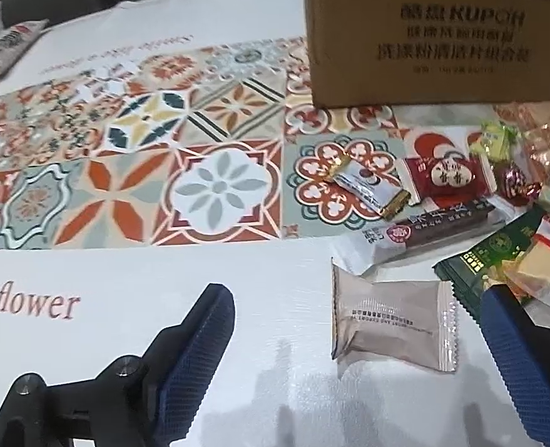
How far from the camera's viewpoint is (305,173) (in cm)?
26.8

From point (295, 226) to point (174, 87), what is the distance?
0.230 metres

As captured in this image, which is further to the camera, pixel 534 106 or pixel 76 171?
pixel 76 171

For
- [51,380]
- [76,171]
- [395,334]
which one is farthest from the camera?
[76,171]

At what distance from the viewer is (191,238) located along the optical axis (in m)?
0.248

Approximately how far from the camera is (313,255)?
0.225 metres

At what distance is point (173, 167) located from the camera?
0.294 meters

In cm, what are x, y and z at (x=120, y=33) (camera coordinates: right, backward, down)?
(-26.3, -53.0, -29.0)

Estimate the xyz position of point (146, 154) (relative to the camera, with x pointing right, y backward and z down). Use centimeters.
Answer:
(-11.1, -31.1, -5.5)

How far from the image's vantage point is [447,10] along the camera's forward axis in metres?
0.226

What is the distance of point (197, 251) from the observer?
0.241 meters

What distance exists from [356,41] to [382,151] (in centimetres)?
8.5

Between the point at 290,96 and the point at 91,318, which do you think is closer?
the point at 91,318

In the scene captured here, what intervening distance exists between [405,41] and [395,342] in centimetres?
21.4

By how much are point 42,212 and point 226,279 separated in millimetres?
188

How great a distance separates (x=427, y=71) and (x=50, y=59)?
588mm

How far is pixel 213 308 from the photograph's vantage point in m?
0.106

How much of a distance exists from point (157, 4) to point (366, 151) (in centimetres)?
55.1

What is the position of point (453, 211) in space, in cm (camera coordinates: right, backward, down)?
(10.3, -20.7, -0.6)

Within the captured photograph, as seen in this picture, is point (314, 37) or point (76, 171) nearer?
point (314, 37)

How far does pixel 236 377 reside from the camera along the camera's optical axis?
188 millimetres

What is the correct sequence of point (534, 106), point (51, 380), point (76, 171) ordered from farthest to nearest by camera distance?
point (76, 171)
point (534, 106)
point (51, 380)

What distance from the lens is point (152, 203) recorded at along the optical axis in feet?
0.895
